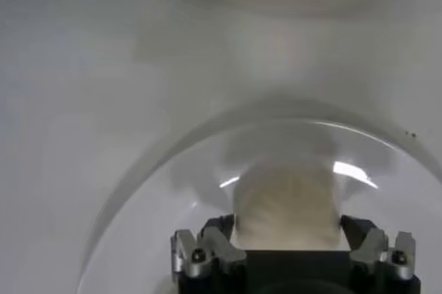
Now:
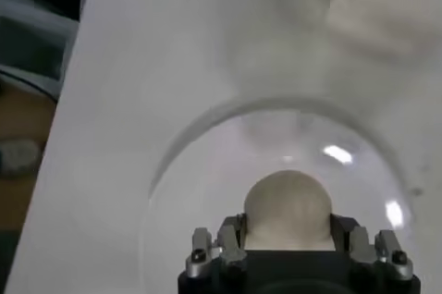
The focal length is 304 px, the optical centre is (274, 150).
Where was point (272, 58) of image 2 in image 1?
[197, 69]
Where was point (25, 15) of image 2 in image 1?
out of view
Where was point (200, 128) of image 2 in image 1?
[125, 196]
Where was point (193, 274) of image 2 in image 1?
on the gripper
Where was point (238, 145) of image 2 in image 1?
[184, 203]
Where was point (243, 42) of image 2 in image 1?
[151, 60]
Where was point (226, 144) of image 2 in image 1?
[165, 208]
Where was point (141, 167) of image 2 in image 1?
[55, 280]
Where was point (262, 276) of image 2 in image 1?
on the gripper
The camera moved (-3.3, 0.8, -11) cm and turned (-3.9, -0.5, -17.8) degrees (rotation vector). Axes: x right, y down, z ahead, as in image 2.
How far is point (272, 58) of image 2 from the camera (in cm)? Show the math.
Match in image 1: (197, 69)
Lens distortion: small
With the camera's turn undone = (197, 69) rotated by (3.9, 0.5, 17.8) degrees = (230, 27)
Parallax in x = 230 − 272 = -42 px
Pixels from centre = 230 − 274 = -44 px
Depth = (focal length × move right − pixels from centre × move ahead) ÷ parallax = (304 × (-3.3) − (-44) × (-11)) ÷ (-42) = (-1003.2 − 484) ÷ (-42) = -1487.2 ÷ (-42) = 35.4 cm
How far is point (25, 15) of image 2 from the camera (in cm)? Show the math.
Match in image 1: out of view, so can't triangulate
Depth by eye ≈ 76.8 cm
